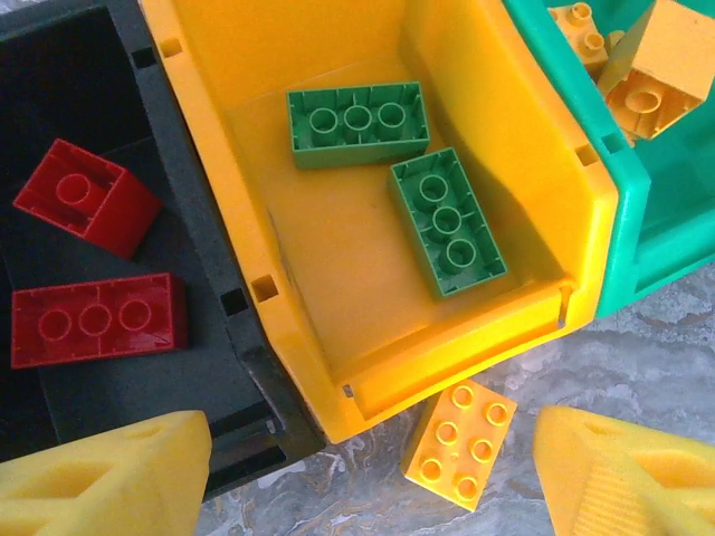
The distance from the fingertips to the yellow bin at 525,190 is 4.9 in.
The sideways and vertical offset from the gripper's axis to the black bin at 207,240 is 1.9 in left and 0.9 in up.
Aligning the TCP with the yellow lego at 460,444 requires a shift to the right.
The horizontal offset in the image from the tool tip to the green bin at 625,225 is 3.5 in right.
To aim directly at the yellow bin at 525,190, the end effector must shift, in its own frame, up.
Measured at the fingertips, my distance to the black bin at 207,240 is 3.0 in.
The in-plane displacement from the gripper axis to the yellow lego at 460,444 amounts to 1.5 in right and 2.9 in down.
